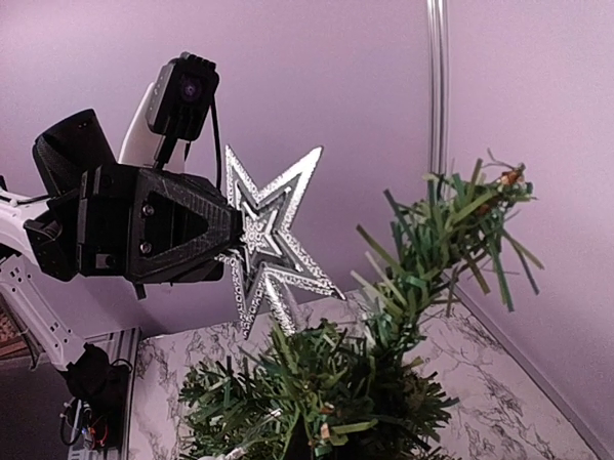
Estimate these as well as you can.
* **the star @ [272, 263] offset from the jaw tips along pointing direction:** 6.4 cm
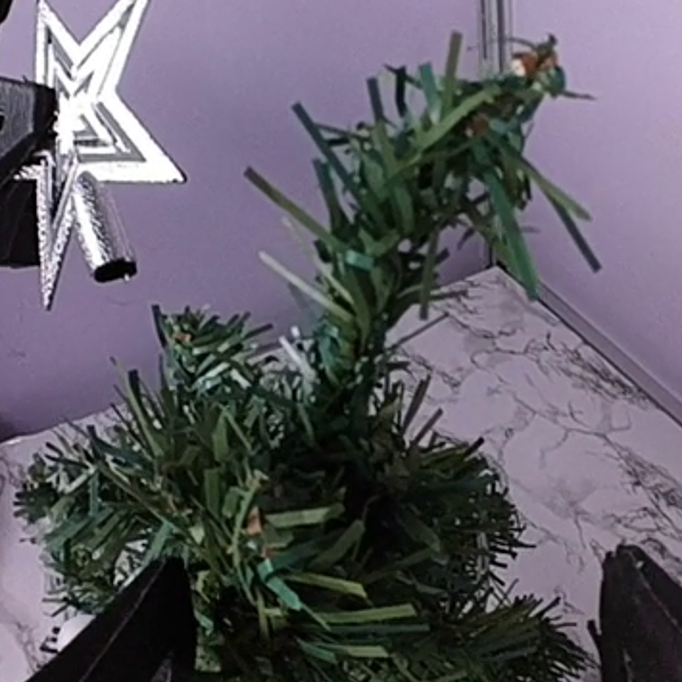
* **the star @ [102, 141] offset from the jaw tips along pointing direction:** 8.5 cm
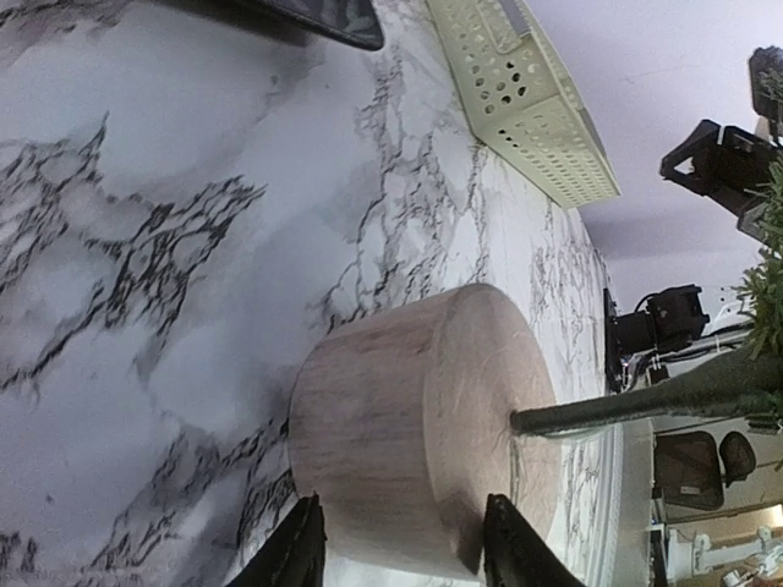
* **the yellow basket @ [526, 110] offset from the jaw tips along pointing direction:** 25.4 cm
